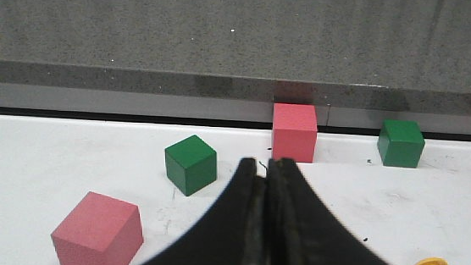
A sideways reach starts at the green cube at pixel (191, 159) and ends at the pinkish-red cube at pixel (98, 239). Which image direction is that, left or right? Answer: Left
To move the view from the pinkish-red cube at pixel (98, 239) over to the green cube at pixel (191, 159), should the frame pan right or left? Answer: Right
